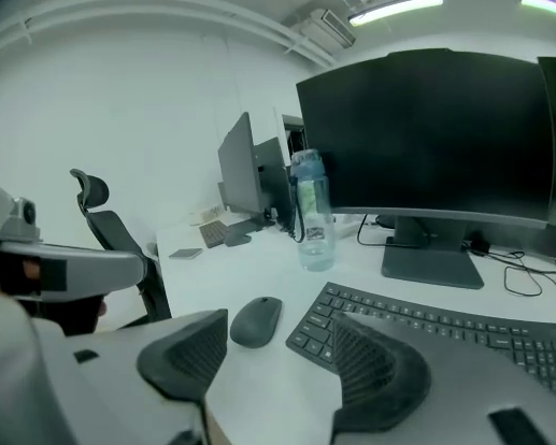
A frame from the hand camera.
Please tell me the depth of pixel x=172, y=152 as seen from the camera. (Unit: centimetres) That's 122.9 centimetres.
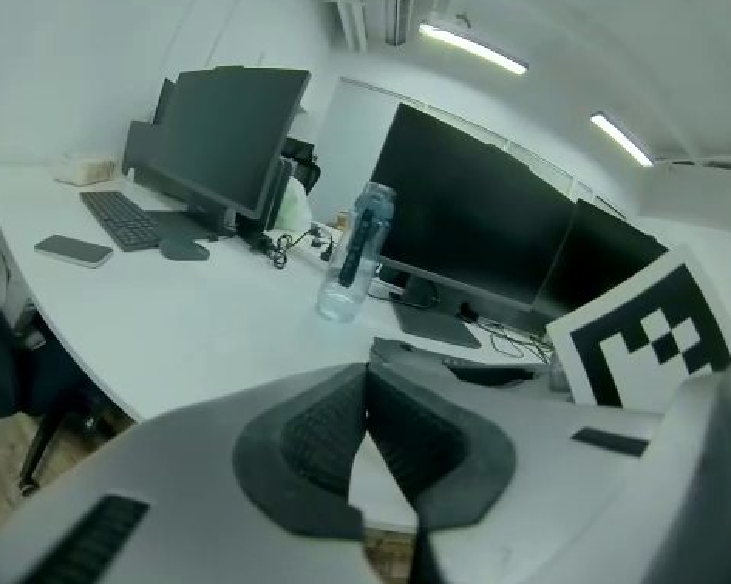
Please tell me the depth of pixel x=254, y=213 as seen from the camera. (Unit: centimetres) That's 42.4 centimetres.
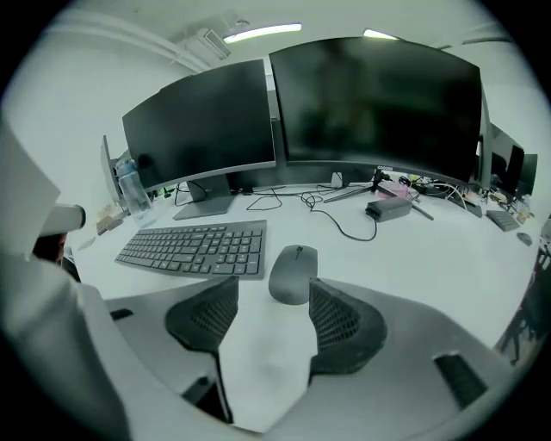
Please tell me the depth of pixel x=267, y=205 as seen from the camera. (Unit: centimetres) That's 40.6 centimetres.
